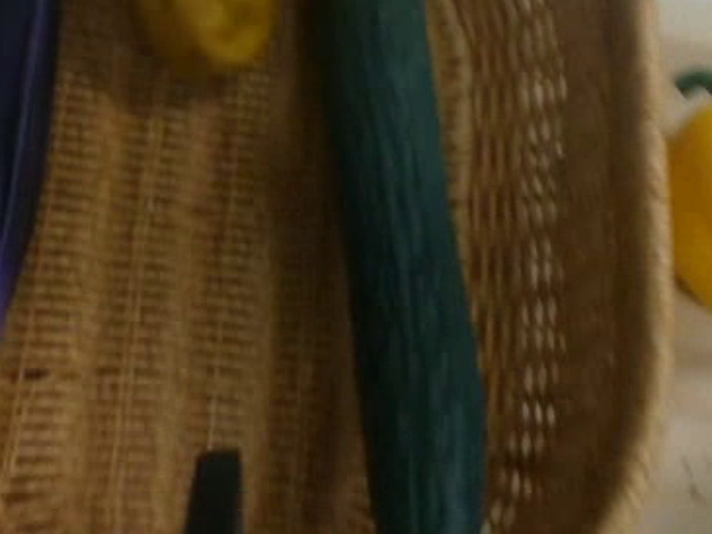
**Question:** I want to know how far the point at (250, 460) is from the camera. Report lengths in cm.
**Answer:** 37.0 cm

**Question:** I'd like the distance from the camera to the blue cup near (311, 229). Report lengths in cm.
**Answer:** Not in this picture

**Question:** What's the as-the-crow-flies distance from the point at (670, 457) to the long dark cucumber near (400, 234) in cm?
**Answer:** 12.2 cm

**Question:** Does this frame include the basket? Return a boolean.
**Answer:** True

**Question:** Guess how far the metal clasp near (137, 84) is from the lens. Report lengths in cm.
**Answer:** Can't see any metal clasp

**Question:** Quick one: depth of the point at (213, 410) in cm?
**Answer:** 37.6 cm

